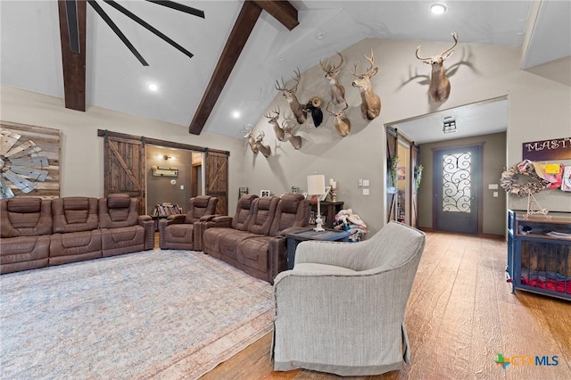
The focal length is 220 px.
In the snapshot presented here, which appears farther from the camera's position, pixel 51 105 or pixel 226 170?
pixel 226 170

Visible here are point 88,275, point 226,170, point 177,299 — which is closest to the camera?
point 177,299

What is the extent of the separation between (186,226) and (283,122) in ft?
11.1

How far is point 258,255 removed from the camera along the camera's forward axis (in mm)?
2881

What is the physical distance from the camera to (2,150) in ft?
12.3

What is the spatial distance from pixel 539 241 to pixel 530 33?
2.18 meters

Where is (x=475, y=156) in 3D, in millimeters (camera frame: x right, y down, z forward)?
(4986, -876, 5770)

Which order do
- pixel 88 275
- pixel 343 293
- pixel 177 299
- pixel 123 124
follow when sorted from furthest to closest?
pixel 123 124
pixel 88 275
pixel 177 299
pixel 343 293

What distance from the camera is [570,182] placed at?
243cm

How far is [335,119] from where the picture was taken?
4438 millimetres

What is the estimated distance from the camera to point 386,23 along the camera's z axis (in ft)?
11.3

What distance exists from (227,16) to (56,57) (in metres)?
3.05

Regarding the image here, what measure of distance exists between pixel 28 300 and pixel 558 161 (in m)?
6.02

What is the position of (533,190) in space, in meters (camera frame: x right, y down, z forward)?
(2.92, 0.01, 2.60)

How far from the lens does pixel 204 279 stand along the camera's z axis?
9.50 feet

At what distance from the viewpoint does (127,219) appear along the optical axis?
14.6 feet

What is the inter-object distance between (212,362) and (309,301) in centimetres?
82

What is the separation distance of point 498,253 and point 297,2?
18.2ft

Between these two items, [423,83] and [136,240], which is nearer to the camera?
[423,83]

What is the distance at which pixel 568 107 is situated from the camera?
2.46 metres

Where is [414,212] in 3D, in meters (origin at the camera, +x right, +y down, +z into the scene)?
(3.74, 0.66, 6.39)

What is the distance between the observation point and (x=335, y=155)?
466 centimetres

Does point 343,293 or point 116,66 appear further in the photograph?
point 116,66
